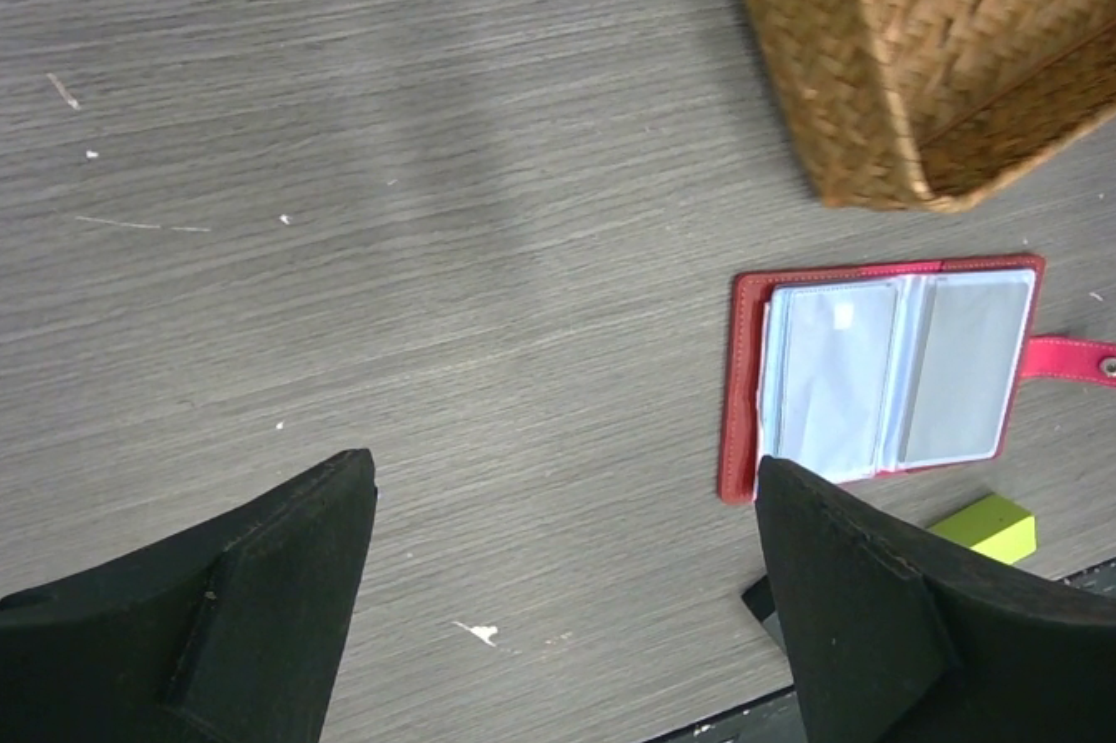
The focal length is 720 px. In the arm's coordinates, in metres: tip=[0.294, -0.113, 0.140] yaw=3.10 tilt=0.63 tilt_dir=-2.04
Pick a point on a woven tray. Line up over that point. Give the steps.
Woven tray: at (945, 72)
Going straight down, the gripper lands at: (465, 324)
Error right in the picture: about 0.195 m
Error up in the picture: about 0.092 m
Picture right, in the arm's axes = (cos(yaw), sin(yaw)) = (cos(3.10), sin(3.10)) = (-0.999, 0.042)
Picture up, in the arm's axes = (-sin(yaw), cos(yaw)) = (-0.042, -0.999)
Move = error right * picture right + error up * picture up = 0.195 * (-0.999, 0.042) + 0.092 * (-0.042, -0.999) = (-0.199, -0.084) m
New position = tip + move = (0.294, -0.113) + (-0.199, -0.084) = (0.095, -0.197) m
Distance to move = sqrt((-0.199)^2 + (-0.084)^2) = 0.216 m
Lined up already (within 0.02 m)? 0.216 >= 0.02, so no
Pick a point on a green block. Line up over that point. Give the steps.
Green block: at (993, 526)
Going straight down, the gripper lands at: (465, 324)
Error right in the picture: about 0.259 m
Error up in the picture: about -0.118 m
Picture right, in the arm's axes = (cos(yaw), sin(yaw)) = (cos(3.10), sin(3.10)) = (-0.999, 0.042)
Picture up, in the arm's axes = (-sin(yaw), cos(yaw)) = (-0.042, -0.999)
Move = error right * picture right + error up * picture up = 0.259 * (-0.999, 0.042) + (-0.118) * (-0.042, -0.999) = (-0.254, 0.129) m
New position = tip + move = (0.294, -0.113) + (-0.254, 0.129) = (0.040, 0.016) m
Distance to move = sqrt((-0.254)^2 + 0.129^2) = 0.285 m
Lined up already (within 0.02 m)? 0.285 >= 0.02, so no
